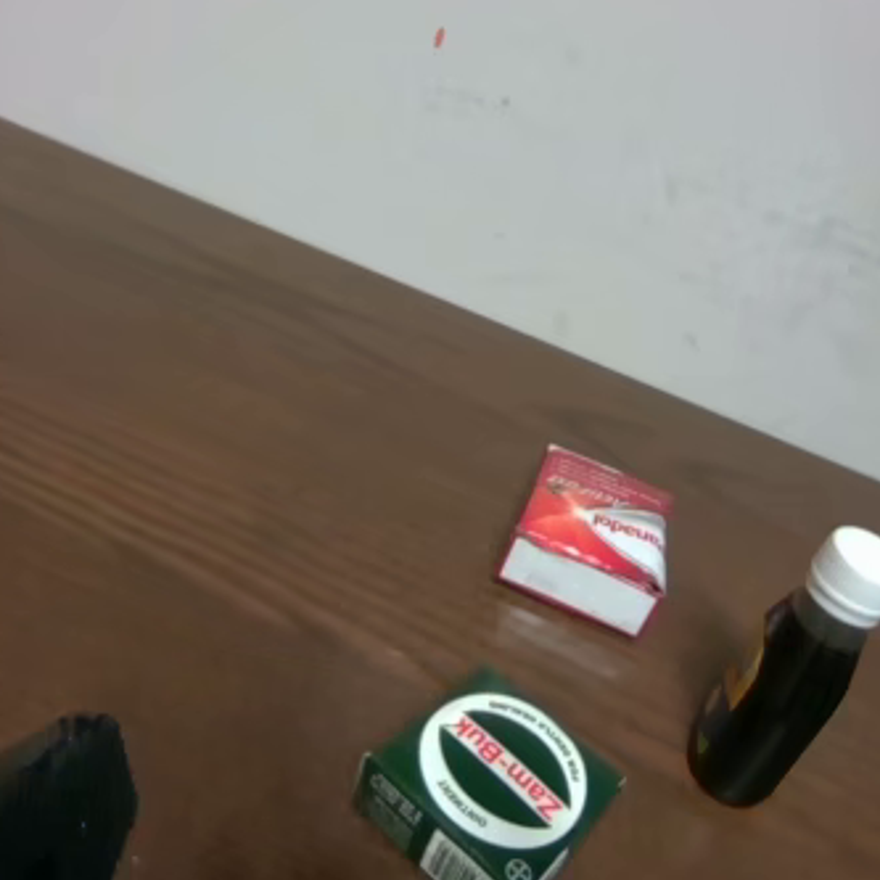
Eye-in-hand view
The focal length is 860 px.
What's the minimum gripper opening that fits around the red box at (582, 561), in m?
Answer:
0.065 m
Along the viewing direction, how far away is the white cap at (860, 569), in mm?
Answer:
The white cap at (860, 569) sits about 277 mm away.
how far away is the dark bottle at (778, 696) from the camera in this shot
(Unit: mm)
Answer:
It's roughly 297 mm from the lens.
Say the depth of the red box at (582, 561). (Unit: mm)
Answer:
I'd estimate 366 mm.
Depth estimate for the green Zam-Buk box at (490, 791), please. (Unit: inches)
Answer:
Approximately 10.1 in.
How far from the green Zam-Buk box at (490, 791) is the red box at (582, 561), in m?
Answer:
Somewhere around 0.127 m.
